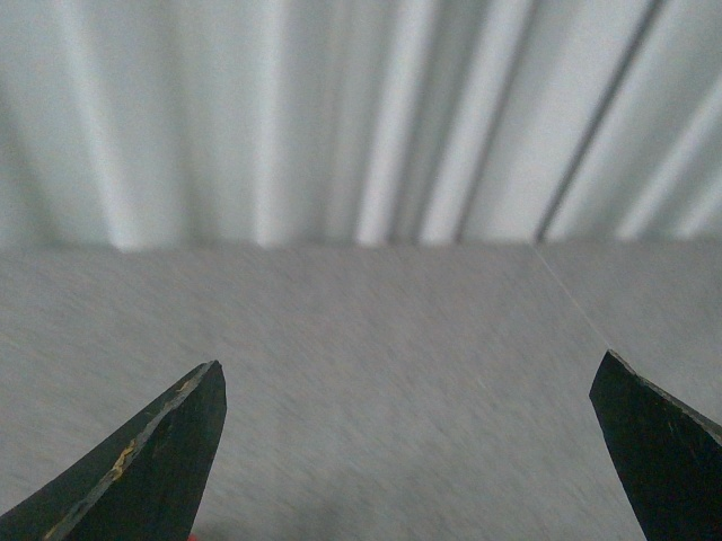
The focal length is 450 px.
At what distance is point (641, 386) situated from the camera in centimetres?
8.6

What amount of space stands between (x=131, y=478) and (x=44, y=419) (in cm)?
31.3

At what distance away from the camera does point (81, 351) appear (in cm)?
35.6

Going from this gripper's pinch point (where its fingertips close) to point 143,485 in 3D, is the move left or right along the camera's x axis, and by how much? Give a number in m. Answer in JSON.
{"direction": "left", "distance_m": 0.042}

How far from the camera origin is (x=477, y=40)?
409 mm

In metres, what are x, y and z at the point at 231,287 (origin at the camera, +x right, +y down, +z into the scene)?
(-0.125, 0.010, 0.438)

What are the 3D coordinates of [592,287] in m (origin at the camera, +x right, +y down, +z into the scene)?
(0.276, 0.013, 0.532)

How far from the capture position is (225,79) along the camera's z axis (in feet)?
1.28

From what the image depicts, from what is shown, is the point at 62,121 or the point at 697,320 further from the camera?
the point at 697,320

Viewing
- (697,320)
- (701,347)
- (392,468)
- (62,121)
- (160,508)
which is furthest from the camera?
(697,320)

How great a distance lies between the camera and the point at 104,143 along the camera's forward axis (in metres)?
0.38

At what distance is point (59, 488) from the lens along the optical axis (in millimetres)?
63

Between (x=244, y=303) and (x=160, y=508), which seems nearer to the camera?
(x=160, y=508)

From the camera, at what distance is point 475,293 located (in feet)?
1.61

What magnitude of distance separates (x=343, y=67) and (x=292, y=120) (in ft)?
0.22

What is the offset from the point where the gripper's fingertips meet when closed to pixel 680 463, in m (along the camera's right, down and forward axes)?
(0.045, 0.010, -0.027)

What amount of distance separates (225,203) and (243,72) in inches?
5.19

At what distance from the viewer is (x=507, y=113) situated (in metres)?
0.47

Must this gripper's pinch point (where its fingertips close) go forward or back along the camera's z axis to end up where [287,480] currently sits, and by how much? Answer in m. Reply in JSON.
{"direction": "forward", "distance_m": 0.201}

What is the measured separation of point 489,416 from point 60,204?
0.43 metres

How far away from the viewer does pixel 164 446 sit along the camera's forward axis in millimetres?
74

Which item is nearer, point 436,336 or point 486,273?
point 436,336

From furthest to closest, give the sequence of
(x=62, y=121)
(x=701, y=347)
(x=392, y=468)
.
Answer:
(x=701, y=347) → (x=62, y=121) → (x=392, y=468)

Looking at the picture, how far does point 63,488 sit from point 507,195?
53.0cm

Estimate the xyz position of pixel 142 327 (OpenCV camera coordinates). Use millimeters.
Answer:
(-187, 43, 384)

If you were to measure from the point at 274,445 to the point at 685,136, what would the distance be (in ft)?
1.87

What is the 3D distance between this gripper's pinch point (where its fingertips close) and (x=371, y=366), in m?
0.29
